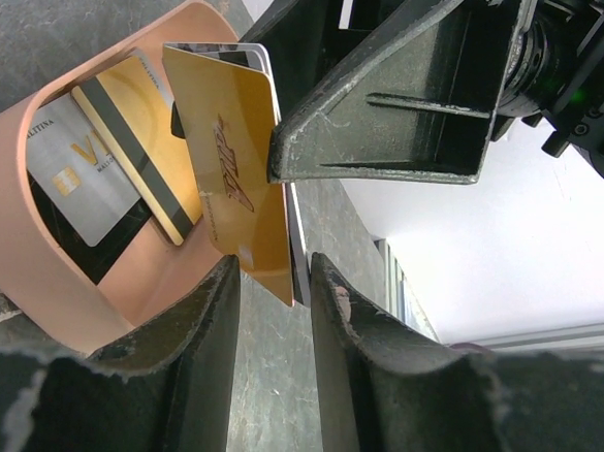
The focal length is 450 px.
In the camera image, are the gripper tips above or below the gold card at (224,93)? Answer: Below
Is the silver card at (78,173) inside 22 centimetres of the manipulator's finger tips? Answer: Yes
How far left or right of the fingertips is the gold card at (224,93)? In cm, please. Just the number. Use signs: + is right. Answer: -1.3
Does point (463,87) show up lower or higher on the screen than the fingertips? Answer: Higher
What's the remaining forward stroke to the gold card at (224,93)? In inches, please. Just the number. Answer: 1.0
